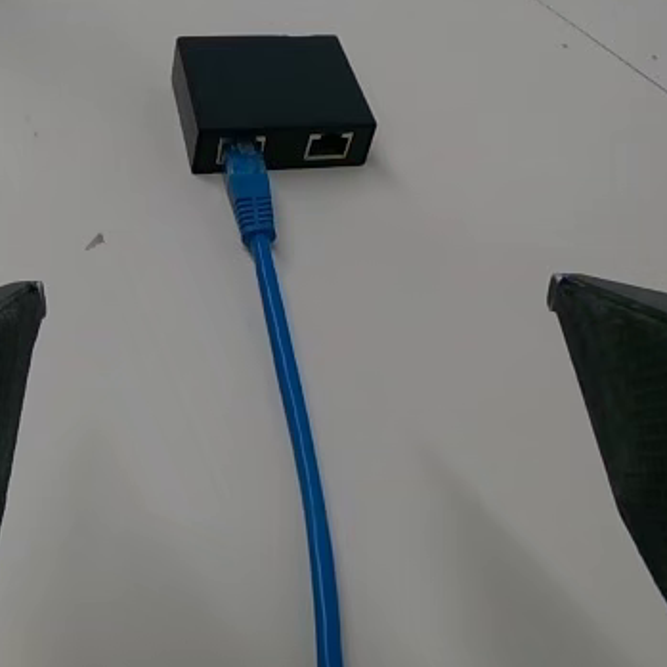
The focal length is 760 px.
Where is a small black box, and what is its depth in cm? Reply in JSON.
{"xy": [281, 92], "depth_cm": 22.9}
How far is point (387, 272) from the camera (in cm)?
21.2
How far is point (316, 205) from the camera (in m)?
0.225
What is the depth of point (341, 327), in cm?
19.7
